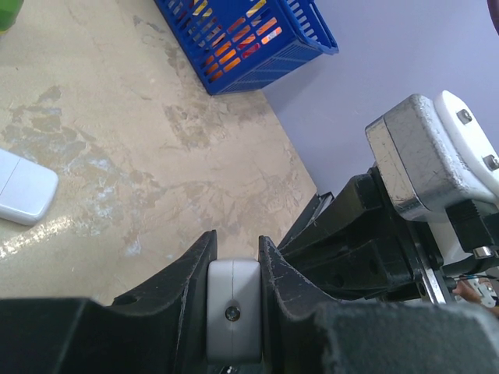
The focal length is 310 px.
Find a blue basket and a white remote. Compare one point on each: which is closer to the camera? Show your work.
Blue basket: pixel (242, 44), depth ≈ 51.4 cm
White remote: pixel (28, 185), depth ≈ 25.6 cm
Compare the depths: 25.6 < 51.4
Closer: white remote
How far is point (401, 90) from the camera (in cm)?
67.8
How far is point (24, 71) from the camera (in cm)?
31.2
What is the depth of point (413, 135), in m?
0.105
